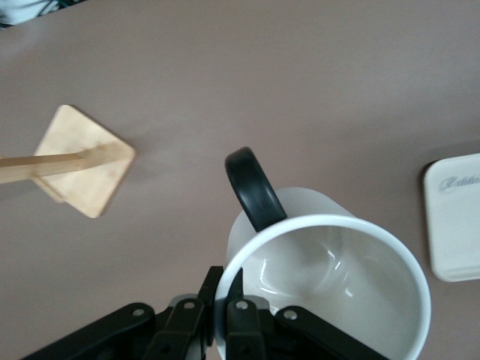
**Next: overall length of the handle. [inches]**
Roughly 1.4 in.

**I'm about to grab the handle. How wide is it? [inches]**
That'd be about 0.6 in.

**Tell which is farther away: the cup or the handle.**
The more distant is the cup.

